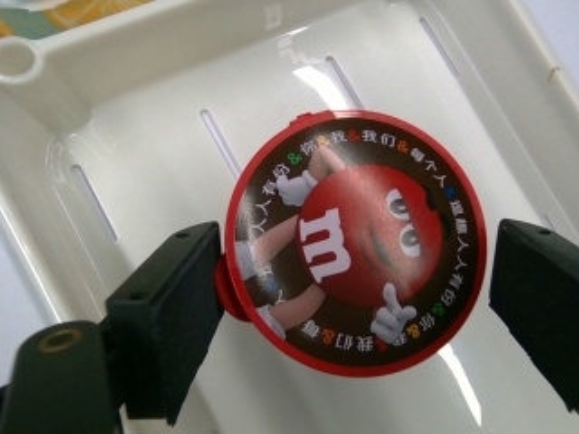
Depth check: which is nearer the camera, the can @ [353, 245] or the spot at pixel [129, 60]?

can @ [353, 245]

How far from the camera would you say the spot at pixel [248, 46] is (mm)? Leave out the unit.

181

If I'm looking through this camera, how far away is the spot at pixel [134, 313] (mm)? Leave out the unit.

64

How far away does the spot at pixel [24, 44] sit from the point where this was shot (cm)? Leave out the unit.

13.3

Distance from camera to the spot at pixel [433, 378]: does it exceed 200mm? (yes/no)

no

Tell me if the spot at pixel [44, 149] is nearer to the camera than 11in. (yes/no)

yes

